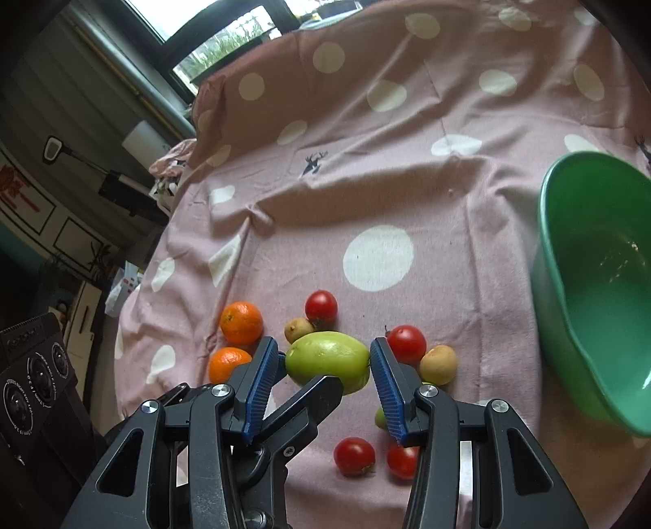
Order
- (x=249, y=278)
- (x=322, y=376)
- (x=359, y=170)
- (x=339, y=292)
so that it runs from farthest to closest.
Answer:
1. (x=249, y=278)
2. (x=359, y=170)
3. (x=339, y=292)
4. (x=322, y=376)

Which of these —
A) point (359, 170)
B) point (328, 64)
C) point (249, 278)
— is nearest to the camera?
point (359, 170)

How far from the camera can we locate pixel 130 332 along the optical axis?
0.349 m

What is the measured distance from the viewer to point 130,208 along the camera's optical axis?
1.015 m

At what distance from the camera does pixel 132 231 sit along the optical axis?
5.337 ft

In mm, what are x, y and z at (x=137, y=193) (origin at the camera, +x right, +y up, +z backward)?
(-1002, 458, -1014)

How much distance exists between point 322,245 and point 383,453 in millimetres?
207

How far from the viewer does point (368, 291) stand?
21.8 cm

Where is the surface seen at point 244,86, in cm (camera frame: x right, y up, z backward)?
(-18.3, 44.1, -42.9)

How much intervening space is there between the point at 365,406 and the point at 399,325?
69 millimetres

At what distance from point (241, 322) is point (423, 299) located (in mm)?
161

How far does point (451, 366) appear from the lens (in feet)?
0.461

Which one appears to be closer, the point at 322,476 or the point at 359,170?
the point at 322,476

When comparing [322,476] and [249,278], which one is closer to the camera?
[322,476]

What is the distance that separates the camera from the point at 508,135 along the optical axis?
21.6cm

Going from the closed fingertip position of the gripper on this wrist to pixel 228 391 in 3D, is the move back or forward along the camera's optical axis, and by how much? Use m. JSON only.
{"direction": "back", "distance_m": 0.056}

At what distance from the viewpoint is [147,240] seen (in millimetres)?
1587

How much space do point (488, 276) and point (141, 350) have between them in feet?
1.544

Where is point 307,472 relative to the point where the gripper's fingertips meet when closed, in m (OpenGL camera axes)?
(-0.013, -0.097, -0.007)

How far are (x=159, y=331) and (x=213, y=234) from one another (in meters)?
0.174

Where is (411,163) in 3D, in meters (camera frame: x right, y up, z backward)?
(0.088, 0.117, -0.223)

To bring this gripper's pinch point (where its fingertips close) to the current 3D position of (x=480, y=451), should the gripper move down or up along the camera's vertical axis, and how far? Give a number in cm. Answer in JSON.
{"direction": "down", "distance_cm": 1.8}

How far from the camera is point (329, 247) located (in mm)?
261

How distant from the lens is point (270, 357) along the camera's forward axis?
0.102 m

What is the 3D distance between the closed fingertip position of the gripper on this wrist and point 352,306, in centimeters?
9.3

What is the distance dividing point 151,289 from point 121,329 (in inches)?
4.39

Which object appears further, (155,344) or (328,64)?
(328,64)
